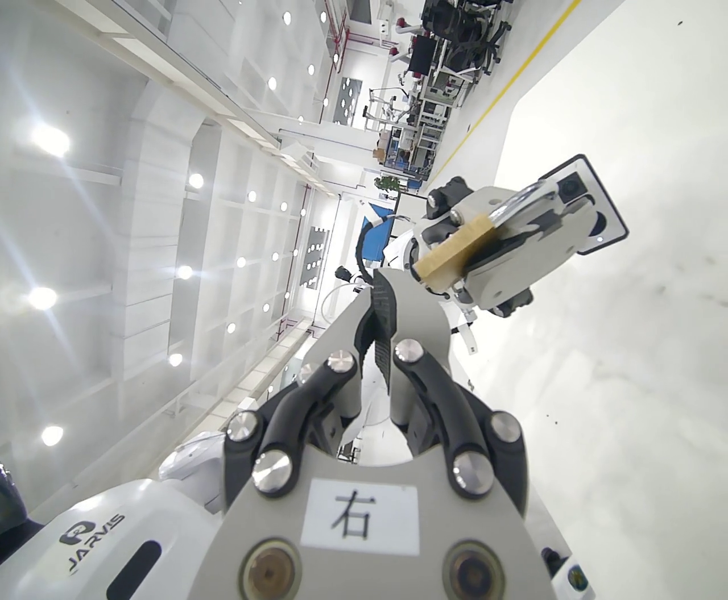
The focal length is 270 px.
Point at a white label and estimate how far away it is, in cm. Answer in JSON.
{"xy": [347, 515], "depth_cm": 6.0}
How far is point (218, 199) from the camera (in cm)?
462.4
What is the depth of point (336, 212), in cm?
710.6
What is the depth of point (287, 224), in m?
6.825
